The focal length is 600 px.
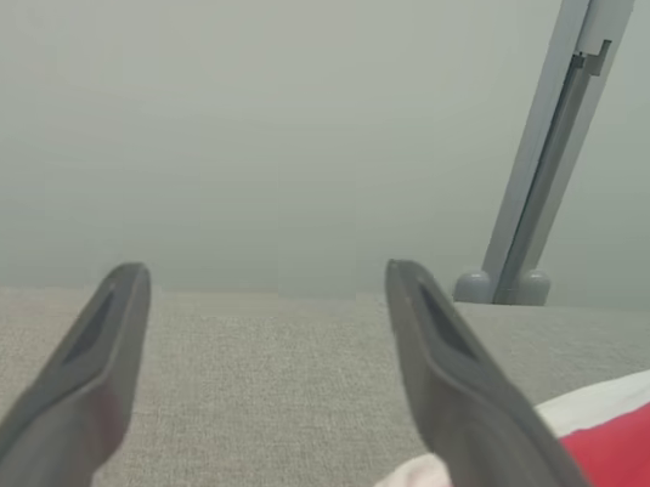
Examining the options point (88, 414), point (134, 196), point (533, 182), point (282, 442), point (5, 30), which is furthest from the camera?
point (533, 182)

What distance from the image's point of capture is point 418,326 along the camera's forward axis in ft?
0.298

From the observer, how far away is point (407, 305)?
0.097 m

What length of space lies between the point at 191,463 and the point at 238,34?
1.349 ft

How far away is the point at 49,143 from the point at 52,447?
539 millimetres

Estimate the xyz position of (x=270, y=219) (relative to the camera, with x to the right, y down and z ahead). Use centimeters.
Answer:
(-5.7, -2.6, 62.4)

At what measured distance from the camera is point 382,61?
57.2 centimetres

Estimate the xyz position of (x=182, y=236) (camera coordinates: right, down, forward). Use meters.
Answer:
(-0.148, -0.008, 0.613)

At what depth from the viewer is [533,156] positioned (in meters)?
0.657

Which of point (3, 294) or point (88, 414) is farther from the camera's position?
point (3, 294)

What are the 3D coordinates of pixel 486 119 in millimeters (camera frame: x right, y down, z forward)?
(165, -127, 622)

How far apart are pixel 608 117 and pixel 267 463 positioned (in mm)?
572

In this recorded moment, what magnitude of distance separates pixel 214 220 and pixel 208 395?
0.362 metres

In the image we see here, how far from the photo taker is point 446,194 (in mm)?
653

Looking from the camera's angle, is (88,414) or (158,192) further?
(158,192)

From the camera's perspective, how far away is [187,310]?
1.093ft

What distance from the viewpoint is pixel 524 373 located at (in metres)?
0.320

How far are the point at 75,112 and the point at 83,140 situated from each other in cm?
2.7

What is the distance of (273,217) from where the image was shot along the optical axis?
624 millimetres

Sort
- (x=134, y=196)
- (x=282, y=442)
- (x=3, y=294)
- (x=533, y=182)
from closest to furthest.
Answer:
(x=282, y=442), (x=3, y=294), (x=134, y=196), (x=533, y=182)

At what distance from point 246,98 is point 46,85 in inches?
7.13

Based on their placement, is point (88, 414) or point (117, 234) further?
point (117, 234)

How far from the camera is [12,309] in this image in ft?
1.030
